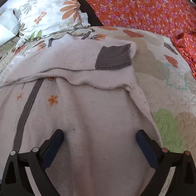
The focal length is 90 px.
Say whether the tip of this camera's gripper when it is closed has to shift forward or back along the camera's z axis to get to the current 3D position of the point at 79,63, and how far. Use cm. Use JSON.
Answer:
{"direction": "forward", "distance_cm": 3.2}

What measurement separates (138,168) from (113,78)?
0.133 meters

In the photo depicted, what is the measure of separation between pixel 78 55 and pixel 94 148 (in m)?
0.166

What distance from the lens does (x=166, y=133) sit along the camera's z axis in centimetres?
10.4

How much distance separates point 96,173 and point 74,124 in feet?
0.215

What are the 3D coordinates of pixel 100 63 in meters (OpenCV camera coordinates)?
(0.004, -0.063, 0.160)

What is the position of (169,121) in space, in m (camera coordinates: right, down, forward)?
(0.116, 0.037, 0.115)

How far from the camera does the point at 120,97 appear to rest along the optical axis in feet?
0.437

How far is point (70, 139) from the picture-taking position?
0.327ft

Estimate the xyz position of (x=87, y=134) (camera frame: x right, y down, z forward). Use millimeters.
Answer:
(-13, 44, 105)

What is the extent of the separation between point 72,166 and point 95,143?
0.040 meters

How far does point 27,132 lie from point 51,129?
0.042 meters

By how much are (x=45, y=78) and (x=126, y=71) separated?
146mm

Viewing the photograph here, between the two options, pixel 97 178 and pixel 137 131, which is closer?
pixel 97 178

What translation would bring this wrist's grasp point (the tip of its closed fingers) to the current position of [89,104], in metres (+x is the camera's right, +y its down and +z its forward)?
(-0.015, -0.035, 0.001)

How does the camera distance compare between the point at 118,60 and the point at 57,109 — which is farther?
the point at 118,60

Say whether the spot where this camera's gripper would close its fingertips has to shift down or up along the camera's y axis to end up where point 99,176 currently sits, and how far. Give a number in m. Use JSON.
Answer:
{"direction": "down", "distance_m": 0.043}

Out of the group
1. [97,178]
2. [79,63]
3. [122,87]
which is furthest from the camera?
[79,63]

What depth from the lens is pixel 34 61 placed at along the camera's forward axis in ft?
0.612

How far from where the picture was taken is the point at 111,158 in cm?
8.9

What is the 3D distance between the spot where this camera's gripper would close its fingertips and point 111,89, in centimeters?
6.2

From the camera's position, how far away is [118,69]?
0.152m

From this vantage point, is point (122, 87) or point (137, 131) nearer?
point (137, 131)

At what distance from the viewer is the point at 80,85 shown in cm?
14.5

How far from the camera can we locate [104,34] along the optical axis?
0.266 m

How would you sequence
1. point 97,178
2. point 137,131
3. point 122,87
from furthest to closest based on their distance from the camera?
1. point 122,87
2. point 137,131
3. point 97,178

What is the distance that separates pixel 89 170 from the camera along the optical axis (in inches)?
3.14
